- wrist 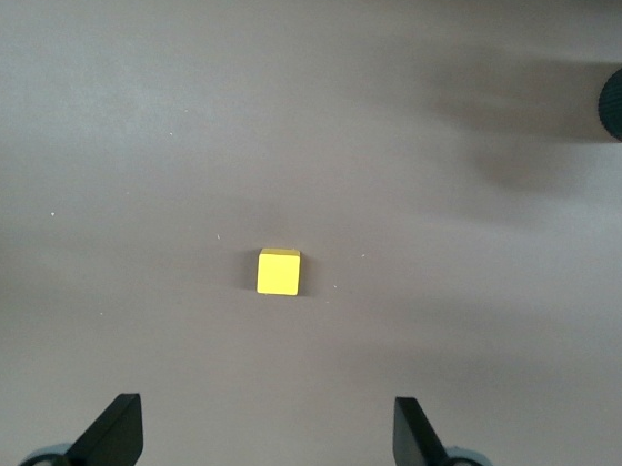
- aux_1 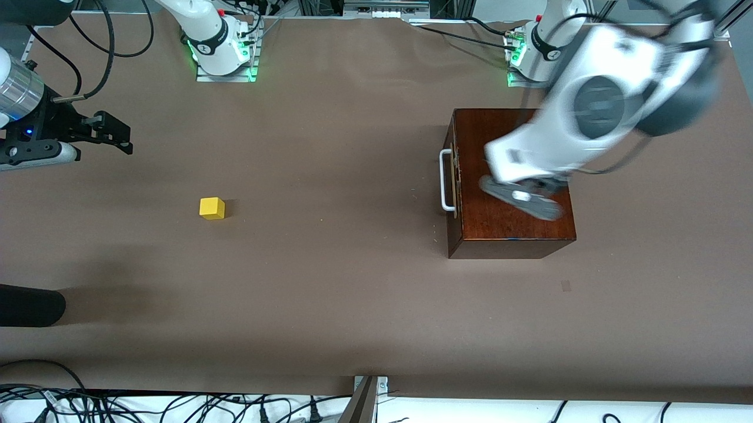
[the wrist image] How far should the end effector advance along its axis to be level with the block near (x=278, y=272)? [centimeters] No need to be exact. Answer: 36 cm
